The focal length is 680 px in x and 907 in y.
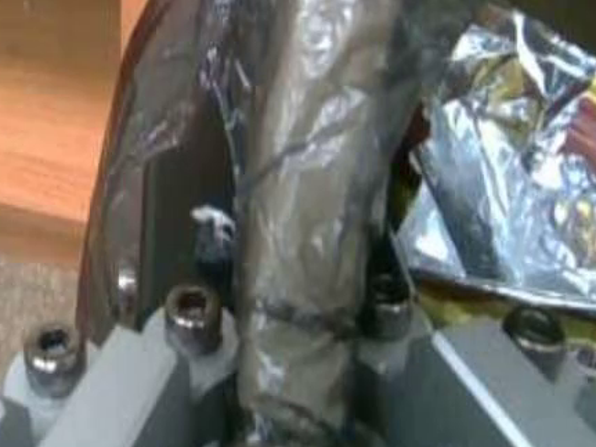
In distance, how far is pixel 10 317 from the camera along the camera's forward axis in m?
0.410

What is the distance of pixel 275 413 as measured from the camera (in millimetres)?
90

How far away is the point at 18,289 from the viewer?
16.47 inches

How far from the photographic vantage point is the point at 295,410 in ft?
0.296

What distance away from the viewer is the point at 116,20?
44.5cm

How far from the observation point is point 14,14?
42.8 centimetres

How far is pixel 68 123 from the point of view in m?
0.399
